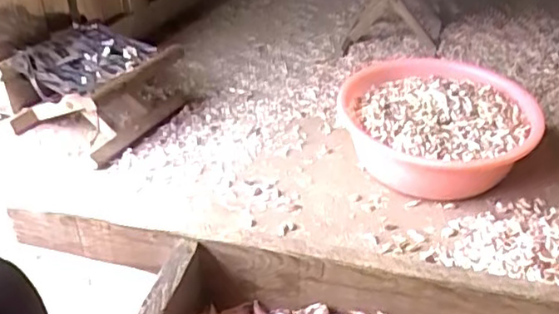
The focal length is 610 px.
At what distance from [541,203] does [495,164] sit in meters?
0.13

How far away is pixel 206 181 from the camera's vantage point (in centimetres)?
111.8

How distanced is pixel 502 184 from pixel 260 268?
76.3cm

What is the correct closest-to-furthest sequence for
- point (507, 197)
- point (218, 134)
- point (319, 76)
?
1. point (507, 197)
2. point (218, 134)
3. point (319, 76)

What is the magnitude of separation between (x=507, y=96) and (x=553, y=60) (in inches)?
17.05

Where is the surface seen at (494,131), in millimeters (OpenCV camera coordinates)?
(387, -46, 1092)

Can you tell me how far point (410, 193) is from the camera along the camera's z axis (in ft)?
3.47

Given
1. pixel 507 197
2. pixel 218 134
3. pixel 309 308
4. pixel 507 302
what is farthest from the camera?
pixel 218 134

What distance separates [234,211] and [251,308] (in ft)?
2.19

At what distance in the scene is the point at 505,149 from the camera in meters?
1.04

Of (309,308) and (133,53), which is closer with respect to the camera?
(309,308)

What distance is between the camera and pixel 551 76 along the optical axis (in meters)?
1.45

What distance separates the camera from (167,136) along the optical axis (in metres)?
1.20

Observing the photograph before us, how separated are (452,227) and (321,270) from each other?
2.145ft

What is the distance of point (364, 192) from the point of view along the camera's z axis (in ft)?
3.64

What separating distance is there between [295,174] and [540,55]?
79.3cm

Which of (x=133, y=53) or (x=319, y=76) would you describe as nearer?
(x=133, y=53)

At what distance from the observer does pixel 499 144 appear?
105.2 cm

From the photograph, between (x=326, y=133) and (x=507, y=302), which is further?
(x=326, y=133)

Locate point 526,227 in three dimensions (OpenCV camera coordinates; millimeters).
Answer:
(412, 117, 1006)

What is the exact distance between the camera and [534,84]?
142.7 cm

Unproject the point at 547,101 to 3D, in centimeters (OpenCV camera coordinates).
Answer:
(59.7, -12.3, 134.7)

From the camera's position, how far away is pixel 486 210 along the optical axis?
1.05 meters
